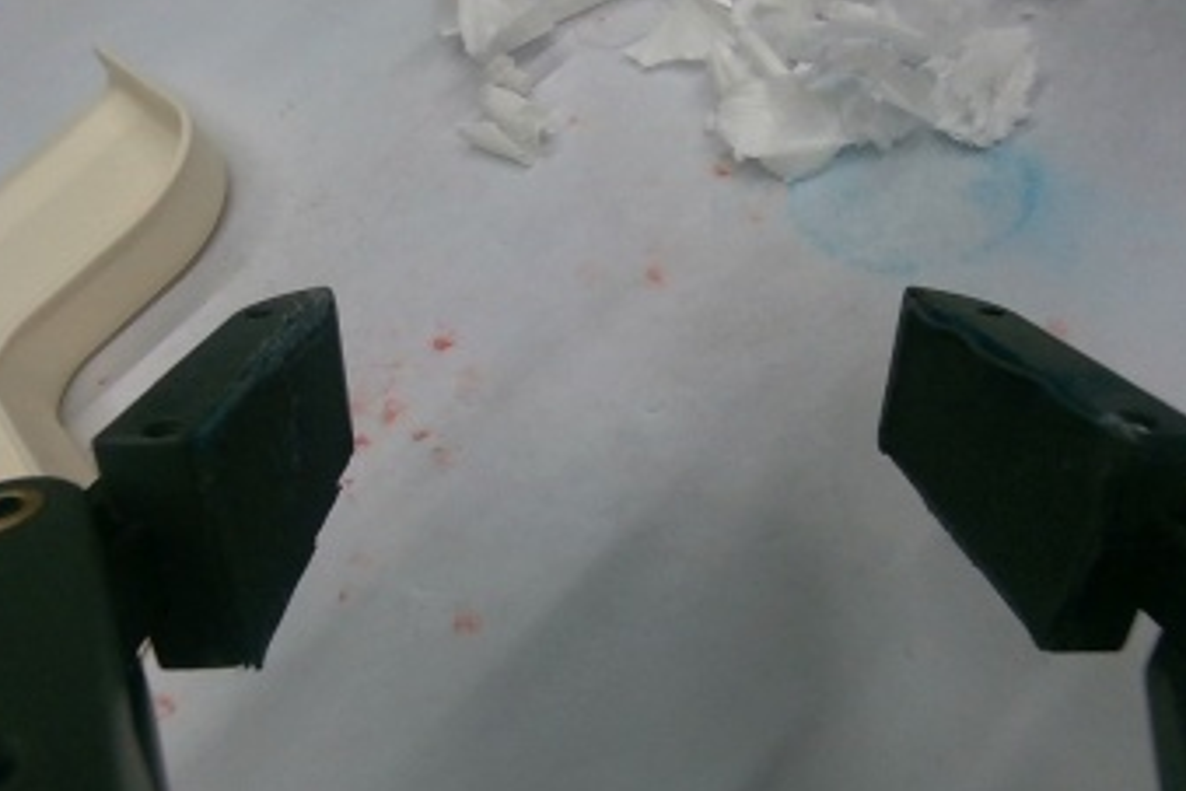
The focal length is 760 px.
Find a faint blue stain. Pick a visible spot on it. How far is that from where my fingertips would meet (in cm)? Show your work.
Where the fingertips would meet: at (611, 352), depth: about 10.8 cm
Faint blue stain: at (928, 204), depth: about 14.4 cm
Forward = object depth - fingertip depth = 14.4 - 10.8 = 3.6 cm
Right of the fingertips: about 6.2 cm
Down from the fingertips: about -3.0 cm
Distance = sqrt(forward^2 + right^2 + down^2) = sqrt(3.6^2 + 6.2^2 + (-3.0)^2) = 7.8 cm
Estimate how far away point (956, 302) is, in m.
0.10
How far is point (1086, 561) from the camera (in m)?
0.07
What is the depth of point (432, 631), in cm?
12.7
